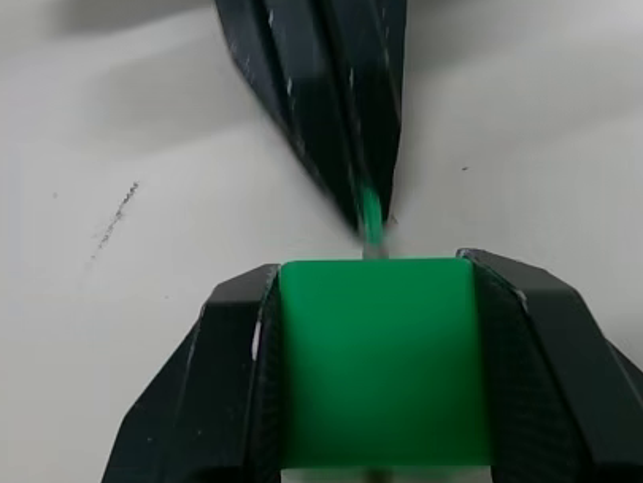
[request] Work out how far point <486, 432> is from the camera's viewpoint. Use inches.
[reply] 3 in from the camera.
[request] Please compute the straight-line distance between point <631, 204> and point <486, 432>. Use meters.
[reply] Around 0.06 m.
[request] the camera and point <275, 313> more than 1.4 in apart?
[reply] yes
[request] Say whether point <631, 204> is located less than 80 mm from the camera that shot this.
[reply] no
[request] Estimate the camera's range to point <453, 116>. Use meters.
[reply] Its depth is about 0.13 m.
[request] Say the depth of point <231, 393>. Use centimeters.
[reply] That's 7 cm.
